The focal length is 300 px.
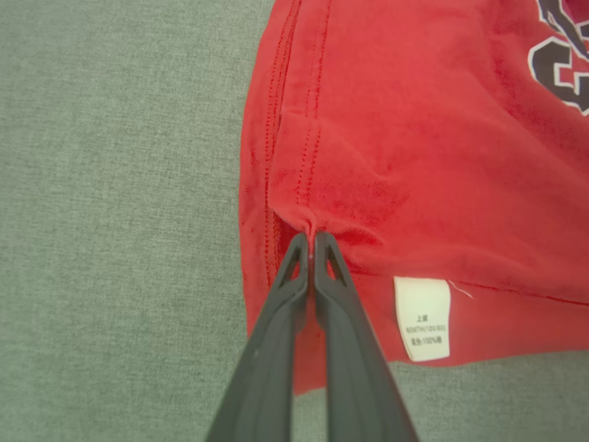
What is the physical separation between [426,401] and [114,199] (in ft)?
0.567

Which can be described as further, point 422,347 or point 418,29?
point 418,29

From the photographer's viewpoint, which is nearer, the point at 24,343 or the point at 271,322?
the point at 271,322

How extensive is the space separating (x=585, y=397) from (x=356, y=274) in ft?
0.442

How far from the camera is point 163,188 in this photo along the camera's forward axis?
5.58 inches

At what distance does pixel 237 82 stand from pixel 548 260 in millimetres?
185

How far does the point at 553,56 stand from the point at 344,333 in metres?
0.221

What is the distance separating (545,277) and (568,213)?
0.039 m

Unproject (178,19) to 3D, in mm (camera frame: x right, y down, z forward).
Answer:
(-66, -114, 170)

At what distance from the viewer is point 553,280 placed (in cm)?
13.5

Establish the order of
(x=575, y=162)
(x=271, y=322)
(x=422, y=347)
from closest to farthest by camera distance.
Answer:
(x=271, y=322) → (x=422, y=347) → (x=575, y=162)

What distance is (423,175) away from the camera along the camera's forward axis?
0.145 metres

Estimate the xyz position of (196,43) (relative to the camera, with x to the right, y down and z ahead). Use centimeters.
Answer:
(-5.3, -9.7, 16.5)

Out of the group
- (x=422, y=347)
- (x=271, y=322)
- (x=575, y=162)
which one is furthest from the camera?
(x=575, y=162)

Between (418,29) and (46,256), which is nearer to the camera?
(46,256)

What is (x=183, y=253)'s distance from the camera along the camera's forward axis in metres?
0.136

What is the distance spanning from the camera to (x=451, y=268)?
13.4 centimetres

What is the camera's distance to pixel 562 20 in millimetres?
179

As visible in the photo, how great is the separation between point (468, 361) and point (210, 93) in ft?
0.601

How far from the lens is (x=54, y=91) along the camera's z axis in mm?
154

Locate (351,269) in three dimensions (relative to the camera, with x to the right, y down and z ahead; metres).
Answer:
(0.026, 0.022, 0.132)

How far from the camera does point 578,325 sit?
134mm

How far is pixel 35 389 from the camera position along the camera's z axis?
0.124 metres
